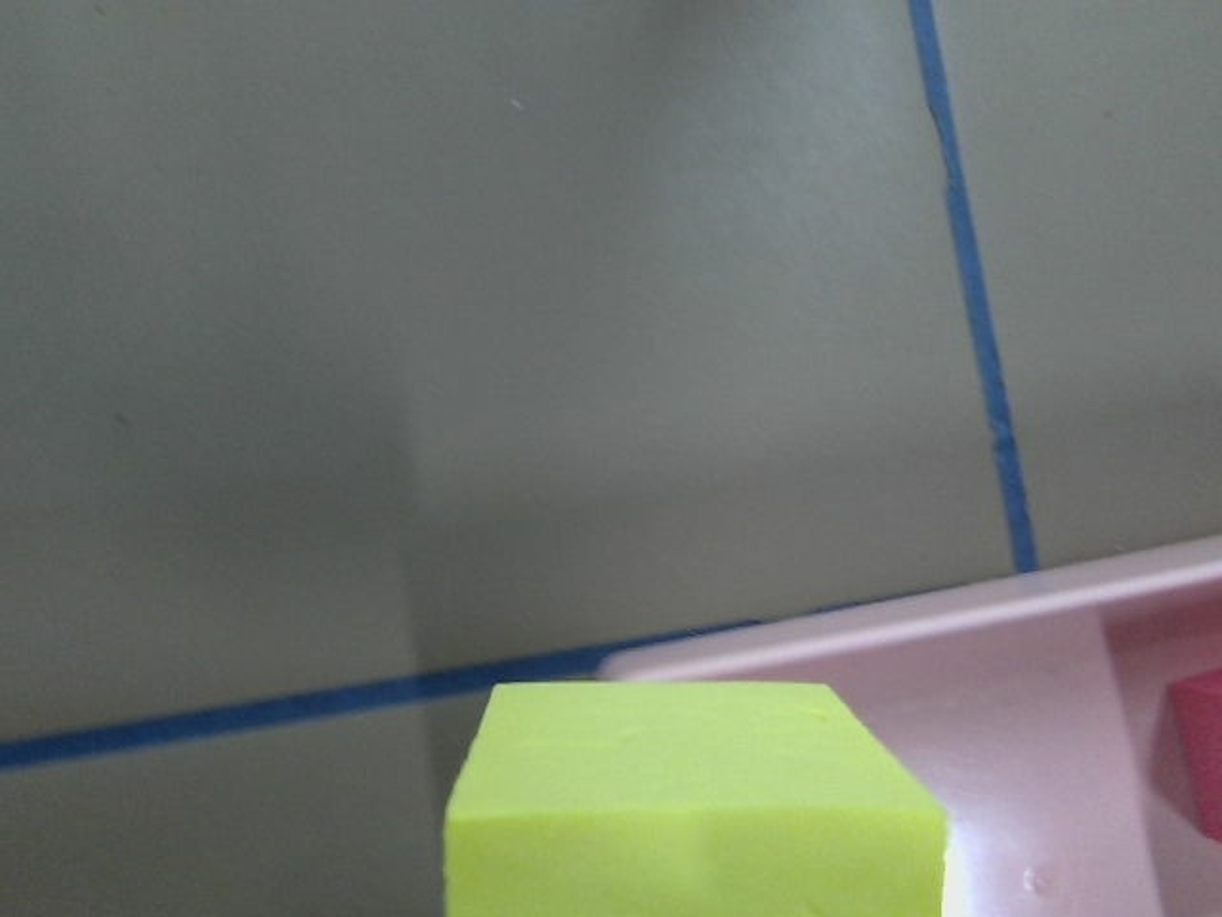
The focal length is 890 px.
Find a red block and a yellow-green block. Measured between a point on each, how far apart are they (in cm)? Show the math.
Red block: at (1207, 782), depth ≈ 34.3 cm
Yellow-green block: at (631, 797), depth ≈ 11.3 cm
Offset in the image plane ≈ 24.3 cm
Depth offset = 34.3 − 11.3 = 23.0 cm
Distance = √(offset in the image plane² + depth offset²) = √(24.3² + 23.0²) = 33.5 cm
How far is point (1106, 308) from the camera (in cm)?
36.7
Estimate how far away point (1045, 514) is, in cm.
35.3
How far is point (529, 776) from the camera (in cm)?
11.9
